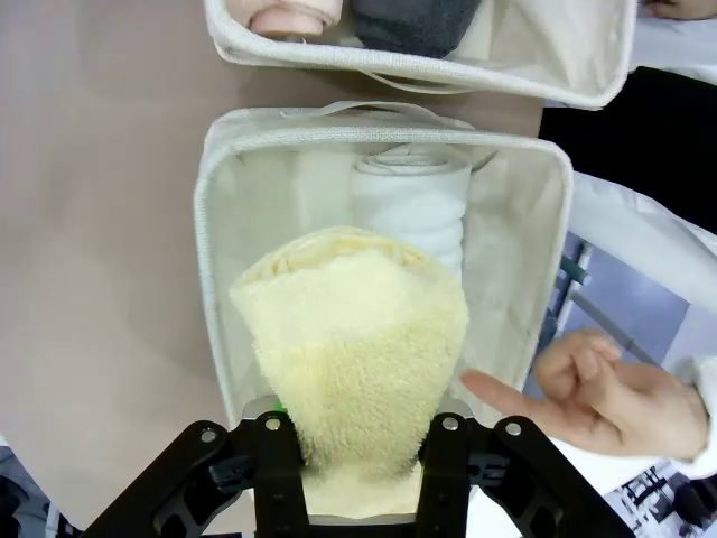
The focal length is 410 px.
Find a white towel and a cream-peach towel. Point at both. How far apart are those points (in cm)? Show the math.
White towel: pixel (412, 207), depth ≈ 24.5 cm
Cream-peach towel: pixel (294, 16), depth ≈ 19.2 cm
Difference in the image plane ≈ 12.3 cm
Depth difference = 24.5 − 19.2 = 5.3 cm
Distance = √(difference in the image plane² + depth difference²) = √(12.3² + 5.3²) = 13.4 cm
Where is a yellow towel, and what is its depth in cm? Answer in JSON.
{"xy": [353, 349], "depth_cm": 10.5}
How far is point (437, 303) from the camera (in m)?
0.112
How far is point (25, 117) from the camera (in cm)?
20.7
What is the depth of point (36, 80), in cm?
19.8
